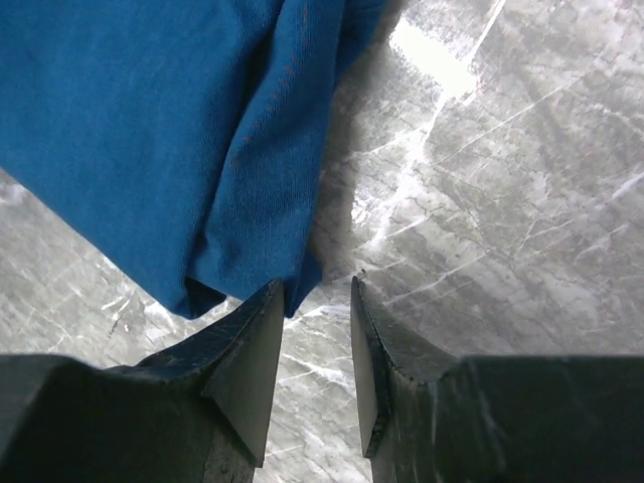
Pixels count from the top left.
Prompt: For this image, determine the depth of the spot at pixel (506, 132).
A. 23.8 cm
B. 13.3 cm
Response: B

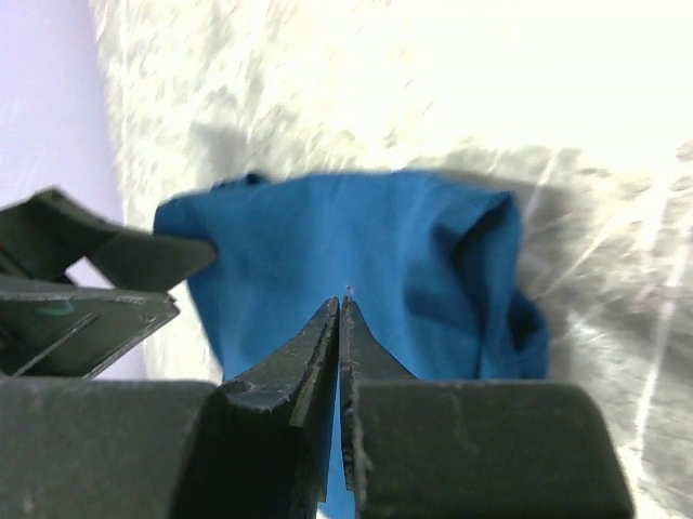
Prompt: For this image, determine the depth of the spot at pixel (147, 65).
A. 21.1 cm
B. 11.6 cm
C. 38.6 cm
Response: C

